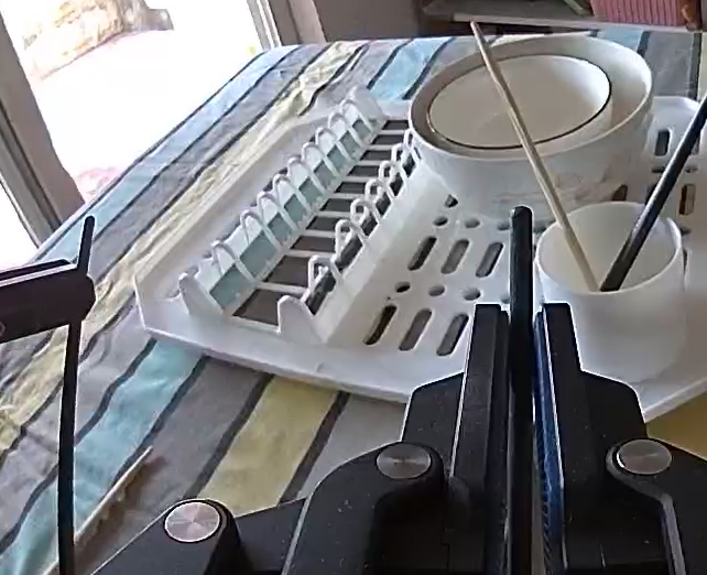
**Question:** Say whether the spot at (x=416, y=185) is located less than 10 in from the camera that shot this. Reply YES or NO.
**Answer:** NO.

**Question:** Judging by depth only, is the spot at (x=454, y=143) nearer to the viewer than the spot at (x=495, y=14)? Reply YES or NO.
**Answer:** YES.

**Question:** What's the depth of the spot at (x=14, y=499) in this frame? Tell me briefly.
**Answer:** I'd say 14.8 in.

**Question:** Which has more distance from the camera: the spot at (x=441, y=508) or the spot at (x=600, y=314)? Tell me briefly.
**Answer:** The spot at (x=600, y=314) is further.

